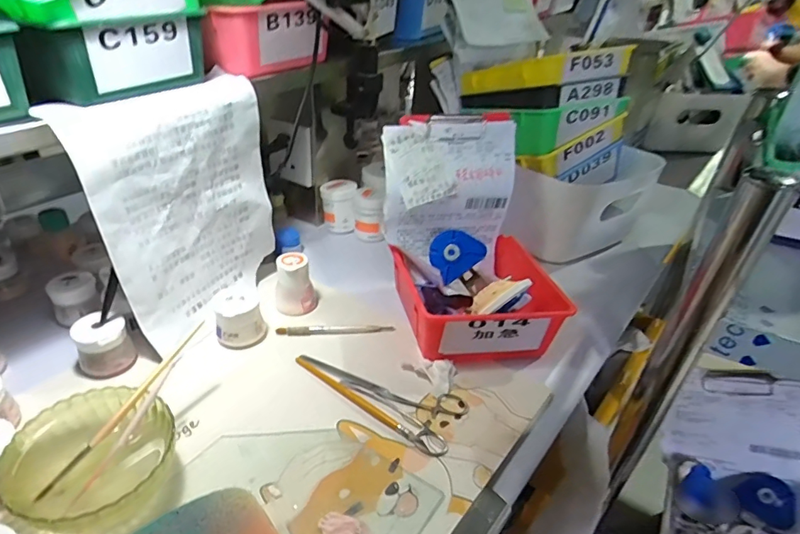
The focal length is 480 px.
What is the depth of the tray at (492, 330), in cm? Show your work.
Edges: (400, 302), (572, 302)
Physical span ≈ 19.4 cm
Apparent span = 572 − 400 = 172 px
Depth = focal length × physical span / apparent span = 480 × 19.4 / 172 = 54.1 cm
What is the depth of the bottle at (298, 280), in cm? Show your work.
Edges: (295, 251), (295, 316)
Physical span ≈ 7.7 cm
Apparent span = 316 − 251 = 65 px
Depth = focal length × physical span / apparent span = 480 × 7.7 / 65 = 56.9 cm
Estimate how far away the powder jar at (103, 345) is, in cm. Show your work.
Edges: (90, 313), (114, 377)
Physical span ≈ 7.0 cm
Apparent span = √((114 − 90)² + (377 − 313)²) = 68 px
Depth = focal length × physical span / apparent span = 480 × 7.0 / 68 = 49.4 cm
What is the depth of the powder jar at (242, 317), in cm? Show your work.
Edges: (239, 284), (239, 349)
Physical span ≈ 7.2 cm
Apparent span = 349 − 284 = 65 px
Depth = focal length × physical span / apparent span = 480 × 7.2 / 65 = 53.2 cm
